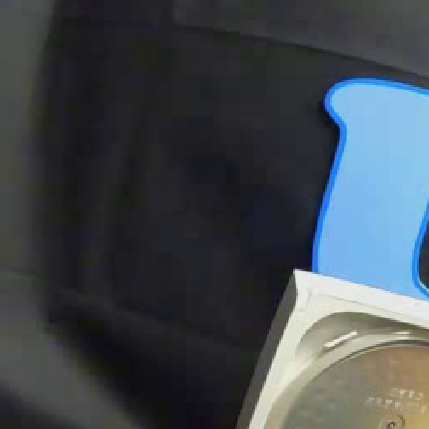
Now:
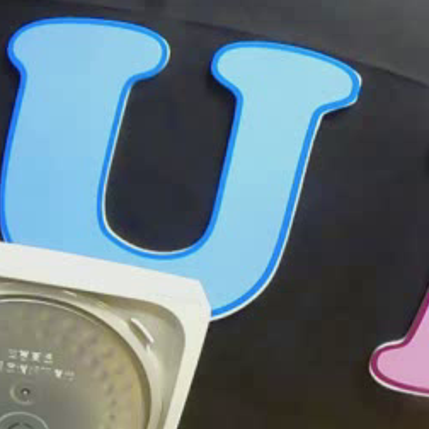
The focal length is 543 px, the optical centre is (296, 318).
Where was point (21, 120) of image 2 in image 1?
[340, 172]
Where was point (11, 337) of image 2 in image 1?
[396, 377]
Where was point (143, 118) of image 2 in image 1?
out of view
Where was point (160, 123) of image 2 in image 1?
out of view
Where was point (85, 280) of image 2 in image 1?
out of view
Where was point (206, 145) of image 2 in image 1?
out of view
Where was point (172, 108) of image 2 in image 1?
out of view
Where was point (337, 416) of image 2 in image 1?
out of view
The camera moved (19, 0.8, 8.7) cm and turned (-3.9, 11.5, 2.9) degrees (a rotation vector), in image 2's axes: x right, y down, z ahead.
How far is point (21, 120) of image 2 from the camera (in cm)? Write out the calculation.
In image 1: (340, 172)
Lens distortion: too large to triangulate
Depth by eye ≈ 44.0 cm
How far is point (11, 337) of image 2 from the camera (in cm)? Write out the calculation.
In image 1: (396, 377)
Lens distortion: too large to triangulate
Depth by eye ≈ 33.5 cm
